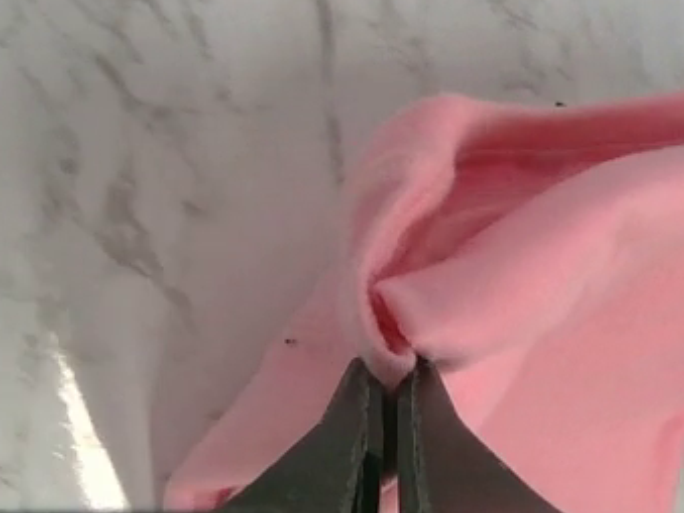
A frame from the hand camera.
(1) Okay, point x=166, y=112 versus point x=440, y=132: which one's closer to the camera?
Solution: point x=440, y=132
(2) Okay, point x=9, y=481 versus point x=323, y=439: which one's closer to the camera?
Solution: point x=323, y=439
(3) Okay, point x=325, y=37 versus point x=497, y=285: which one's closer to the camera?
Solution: point x=497, y=285
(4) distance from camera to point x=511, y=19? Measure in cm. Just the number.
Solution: 29.7
